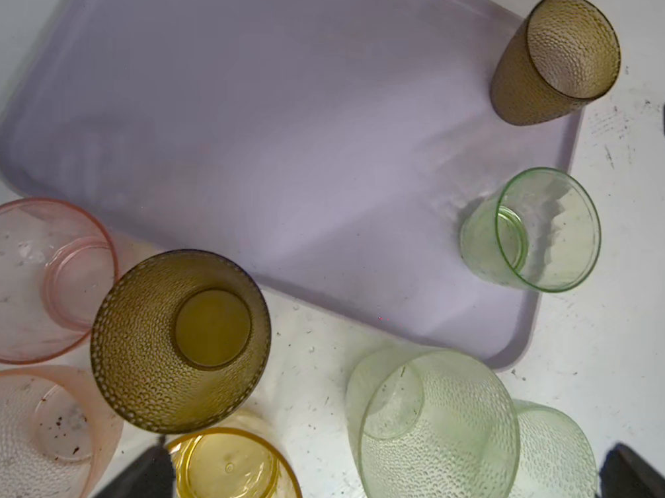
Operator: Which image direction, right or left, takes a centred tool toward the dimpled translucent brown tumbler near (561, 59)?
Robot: Right.
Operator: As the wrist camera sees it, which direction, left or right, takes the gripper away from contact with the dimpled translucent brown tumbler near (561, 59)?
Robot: Left.
